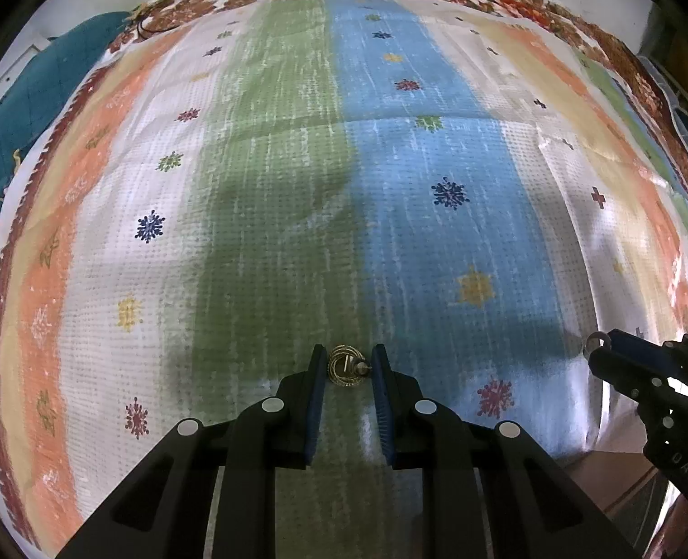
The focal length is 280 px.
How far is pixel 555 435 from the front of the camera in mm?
105

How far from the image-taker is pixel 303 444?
0.063 meters

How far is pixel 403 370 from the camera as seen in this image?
121mm

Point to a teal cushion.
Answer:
[22,124]

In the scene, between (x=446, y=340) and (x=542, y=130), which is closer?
(x=446, y=340)

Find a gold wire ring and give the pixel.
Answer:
[346,371]

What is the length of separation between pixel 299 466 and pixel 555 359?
14.3 centimetres

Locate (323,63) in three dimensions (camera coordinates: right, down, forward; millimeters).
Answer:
(-19, -197, 197)

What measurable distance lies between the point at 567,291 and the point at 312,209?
0.161 m

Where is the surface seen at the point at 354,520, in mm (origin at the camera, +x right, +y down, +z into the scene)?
(4, 111, 93)

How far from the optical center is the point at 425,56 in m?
0.204

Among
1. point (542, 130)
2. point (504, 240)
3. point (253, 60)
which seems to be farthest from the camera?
point (253, 60)

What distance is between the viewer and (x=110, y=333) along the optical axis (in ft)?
0.387

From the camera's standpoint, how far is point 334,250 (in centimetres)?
14.1

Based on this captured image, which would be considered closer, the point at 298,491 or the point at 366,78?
the point at 298,491

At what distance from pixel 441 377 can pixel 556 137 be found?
229 mm

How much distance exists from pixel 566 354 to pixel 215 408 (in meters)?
0.189

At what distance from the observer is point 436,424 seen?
0.065 metres

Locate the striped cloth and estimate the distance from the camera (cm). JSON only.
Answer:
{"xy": [271, 224], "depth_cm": 14.6}

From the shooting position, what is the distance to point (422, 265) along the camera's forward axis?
0.453 feet
